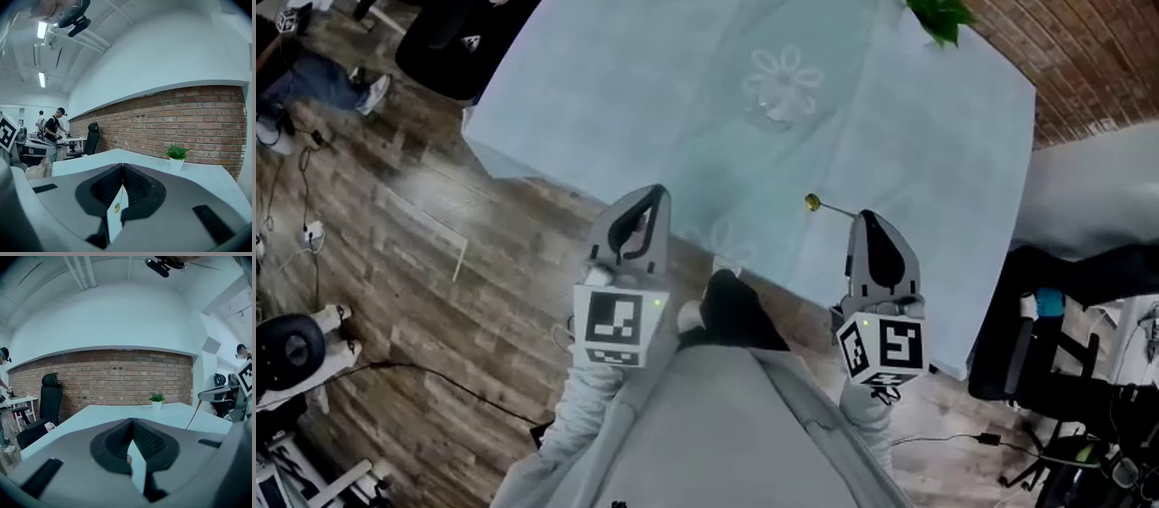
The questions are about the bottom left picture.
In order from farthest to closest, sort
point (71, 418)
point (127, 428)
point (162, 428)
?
1. point (71, 418)
2. point (127, 428)
3. point (162, 428)

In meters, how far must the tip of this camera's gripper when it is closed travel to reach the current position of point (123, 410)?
0.646

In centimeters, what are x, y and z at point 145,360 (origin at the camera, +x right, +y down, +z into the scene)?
(22.9, -26.4, 86.8)

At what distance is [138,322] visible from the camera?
2.399 feet

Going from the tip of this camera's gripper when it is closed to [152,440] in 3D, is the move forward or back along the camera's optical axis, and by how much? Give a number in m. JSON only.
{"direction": "back", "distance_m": 0.053}

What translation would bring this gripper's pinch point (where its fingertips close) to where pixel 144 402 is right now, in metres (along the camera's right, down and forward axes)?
(0.201, 0.202, 0.752)

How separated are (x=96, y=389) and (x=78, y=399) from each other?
0.940ft

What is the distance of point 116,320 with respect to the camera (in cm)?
73.5

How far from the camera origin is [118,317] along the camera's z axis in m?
0.735

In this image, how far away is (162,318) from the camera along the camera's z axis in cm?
72.8

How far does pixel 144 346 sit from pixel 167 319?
56.8 cm

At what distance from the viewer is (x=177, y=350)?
2.414 feet

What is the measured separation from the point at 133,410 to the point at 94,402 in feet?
1.590

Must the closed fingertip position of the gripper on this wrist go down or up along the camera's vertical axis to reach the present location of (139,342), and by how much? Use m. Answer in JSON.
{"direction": "up", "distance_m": 0.474}

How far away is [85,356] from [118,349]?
43.9 centimetres

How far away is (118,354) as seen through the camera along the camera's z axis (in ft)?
2.860

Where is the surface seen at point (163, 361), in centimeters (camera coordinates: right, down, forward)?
(48.2, -27.3, 86.5)

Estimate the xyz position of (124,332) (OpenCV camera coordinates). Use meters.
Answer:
(-0.028, -0.539, 0.734)

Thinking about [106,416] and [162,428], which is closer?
[162,428]

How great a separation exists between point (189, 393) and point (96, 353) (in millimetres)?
1393

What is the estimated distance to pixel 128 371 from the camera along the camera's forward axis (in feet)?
2.852

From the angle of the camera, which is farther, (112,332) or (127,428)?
(112,332)

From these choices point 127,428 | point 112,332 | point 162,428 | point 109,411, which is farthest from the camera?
point 112,332

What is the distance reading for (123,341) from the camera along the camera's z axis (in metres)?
0.733

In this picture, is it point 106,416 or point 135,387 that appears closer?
point 106,416

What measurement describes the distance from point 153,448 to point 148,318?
43.87 inches

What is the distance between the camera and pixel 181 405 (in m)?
0.711
